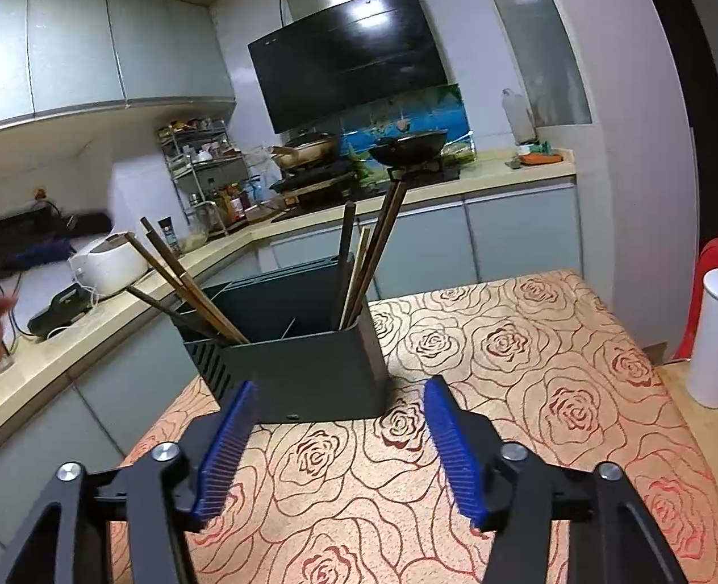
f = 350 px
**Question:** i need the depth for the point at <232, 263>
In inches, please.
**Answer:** 47.1 inches.

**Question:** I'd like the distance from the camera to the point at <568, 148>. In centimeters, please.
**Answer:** 90.4 centimeters.

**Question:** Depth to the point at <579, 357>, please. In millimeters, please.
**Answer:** 335 millimeters.

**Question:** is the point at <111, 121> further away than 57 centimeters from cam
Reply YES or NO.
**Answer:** YES.

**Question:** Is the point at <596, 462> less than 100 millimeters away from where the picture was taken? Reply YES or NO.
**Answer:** NO.

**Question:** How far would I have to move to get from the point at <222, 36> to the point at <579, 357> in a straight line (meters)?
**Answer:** 2.116 meters.

